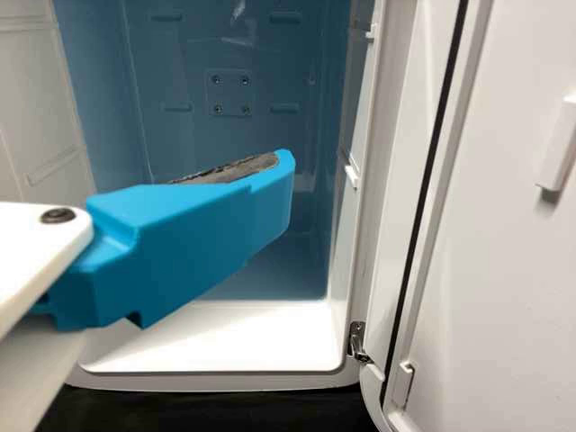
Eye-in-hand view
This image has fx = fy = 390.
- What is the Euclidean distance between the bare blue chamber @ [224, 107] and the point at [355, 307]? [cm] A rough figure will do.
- ~25 cm
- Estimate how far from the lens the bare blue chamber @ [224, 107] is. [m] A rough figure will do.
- ~0.42 m
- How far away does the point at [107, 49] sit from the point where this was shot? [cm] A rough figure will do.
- ~35 cm
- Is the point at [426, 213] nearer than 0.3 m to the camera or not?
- yes
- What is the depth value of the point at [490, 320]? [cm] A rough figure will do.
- ~19 cm
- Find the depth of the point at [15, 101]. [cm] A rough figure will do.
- ~23 cm
